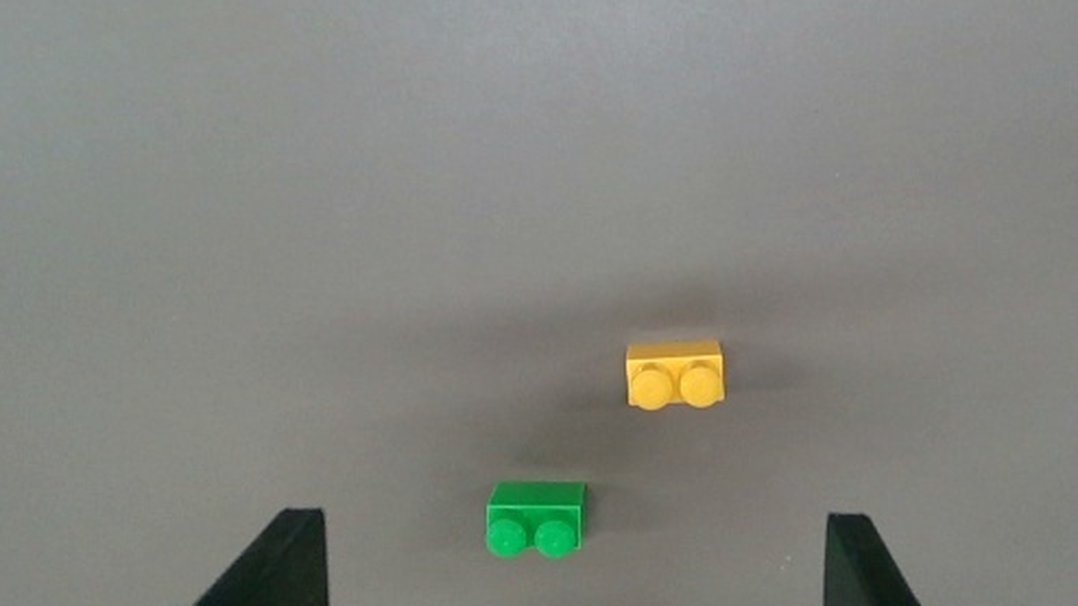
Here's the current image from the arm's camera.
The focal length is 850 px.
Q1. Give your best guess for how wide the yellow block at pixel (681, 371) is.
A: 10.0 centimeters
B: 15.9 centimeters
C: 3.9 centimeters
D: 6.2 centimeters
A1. C

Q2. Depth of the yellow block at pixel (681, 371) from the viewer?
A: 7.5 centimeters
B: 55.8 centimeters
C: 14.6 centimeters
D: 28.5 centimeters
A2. B

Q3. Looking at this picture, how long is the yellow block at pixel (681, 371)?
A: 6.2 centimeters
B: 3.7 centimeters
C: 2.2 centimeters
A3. A

